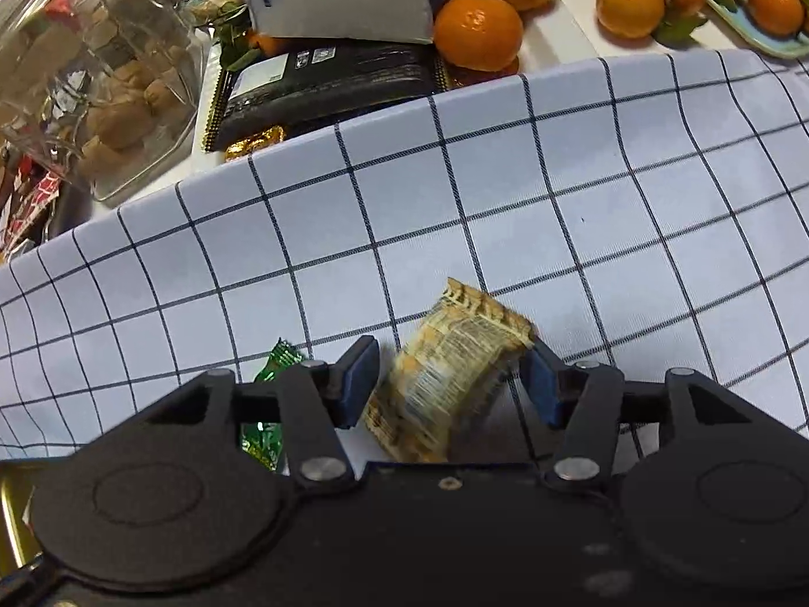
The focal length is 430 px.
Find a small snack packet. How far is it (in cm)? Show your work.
Pixel: (450, 368)
Edges: (401, 348), (483, 404)
Apparent size = sqrt((483 - 401)^2 + (404 - 348)^2) = 99 px
Physical size ≈ 3.3 cm
Depth = focal length * physical size / apparent size = 430 * 3.3 / 99 = 14.3 cm
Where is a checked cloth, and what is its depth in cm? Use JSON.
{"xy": [615, 219], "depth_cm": 18.1}
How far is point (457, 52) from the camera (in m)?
0.187
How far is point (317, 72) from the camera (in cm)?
20.6
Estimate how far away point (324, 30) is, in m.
0.201
